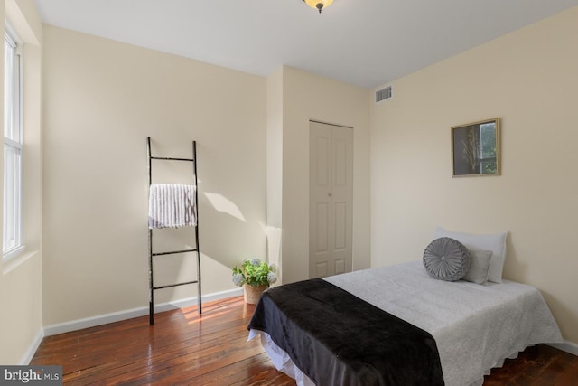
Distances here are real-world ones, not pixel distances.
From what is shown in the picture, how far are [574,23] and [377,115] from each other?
189 cm

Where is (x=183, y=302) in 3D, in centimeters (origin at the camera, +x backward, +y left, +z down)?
(-286, 112, 116)

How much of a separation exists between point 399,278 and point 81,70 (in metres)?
3.38

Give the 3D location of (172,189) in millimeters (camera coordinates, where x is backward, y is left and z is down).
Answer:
(-2637, 1137, -35)

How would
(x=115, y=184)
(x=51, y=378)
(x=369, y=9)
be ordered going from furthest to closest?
(x=115, y=184) → (x=369, y=9) → (x=51, y=378)

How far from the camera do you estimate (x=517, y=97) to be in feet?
7.70

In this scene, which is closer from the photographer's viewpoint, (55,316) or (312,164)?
(55,316)

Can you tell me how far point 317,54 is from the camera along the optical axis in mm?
2807

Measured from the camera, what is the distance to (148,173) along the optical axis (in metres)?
2.67

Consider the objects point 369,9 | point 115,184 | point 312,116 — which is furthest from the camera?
point 312,116

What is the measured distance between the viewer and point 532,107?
227cm

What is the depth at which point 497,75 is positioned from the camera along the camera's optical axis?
2480 millimetres

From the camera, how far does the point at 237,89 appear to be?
3.19 metres

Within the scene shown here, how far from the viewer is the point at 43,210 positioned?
2.29 meters

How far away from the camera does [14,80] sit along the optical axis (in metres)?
2.07

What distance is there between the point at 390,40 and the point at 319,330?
2547 mm

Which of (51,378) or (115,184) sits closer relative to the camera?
(51,378)

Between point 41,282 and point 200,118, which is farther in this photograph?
point 200,118

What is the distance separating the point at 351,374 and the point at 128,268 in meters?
2.31

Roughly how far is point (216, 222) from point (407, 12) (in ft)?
8.75

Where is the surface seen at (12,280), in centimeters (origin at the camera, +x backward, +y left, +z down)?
(-169, 173, 55)

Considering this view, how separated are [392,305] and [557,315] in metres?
1.48

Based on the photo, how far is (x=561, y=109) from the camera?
2.12 m
